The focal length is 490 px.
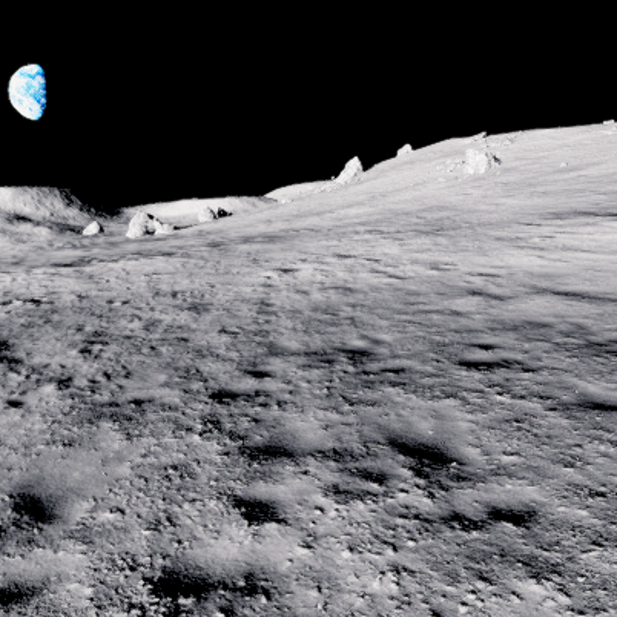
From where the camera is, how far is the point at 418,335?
1002cm

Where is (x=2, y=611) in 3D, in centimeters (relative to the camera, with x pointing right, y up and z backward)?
(-230, -229, -364)

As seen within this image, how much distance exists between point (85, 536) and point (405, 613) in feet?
9.84

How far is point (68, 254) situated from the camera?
50.2 meters

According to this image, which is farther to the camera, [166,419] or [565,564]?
[166,419]

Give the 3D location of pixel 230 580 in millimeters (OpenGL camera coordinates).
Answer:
(-596, -2116, -3692)

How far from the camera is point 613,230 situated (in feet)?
64.5

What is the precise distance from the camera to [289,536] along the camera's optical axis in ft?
13.6

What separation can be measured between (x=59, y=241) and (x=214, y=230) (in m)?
29.2

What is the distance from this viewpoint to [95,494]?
5.17 m

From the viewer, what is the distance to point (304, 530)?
166 inches

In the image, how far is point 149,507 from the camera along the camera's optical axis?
483cm

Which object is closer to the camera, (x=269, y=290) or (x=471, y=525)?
(x=471, y=525)

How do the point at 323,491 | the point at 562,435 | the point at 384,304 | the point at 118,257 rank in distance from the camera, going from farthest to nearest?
the point at 118,257 → the point at 384,304 → the point at 562,435 → the point at 323,491

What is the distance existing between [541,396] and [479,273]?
965 cm

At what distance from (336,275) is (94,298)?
932cm

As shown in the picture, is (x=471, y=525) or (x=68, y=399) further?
(x=68, y=399)

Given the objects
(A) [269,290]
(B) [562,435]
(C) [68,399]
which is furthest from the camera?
(A) [269,290]

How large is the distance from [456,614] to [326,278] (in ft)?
49.4

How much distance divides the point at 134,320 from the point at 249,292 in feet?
13.0

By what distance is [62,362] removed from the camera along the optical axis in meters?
10.7

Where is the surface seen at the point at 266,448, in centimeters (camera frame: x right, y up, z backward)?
(-50, -170, -581)

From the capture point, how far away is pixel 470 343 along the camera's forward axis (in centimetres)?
917
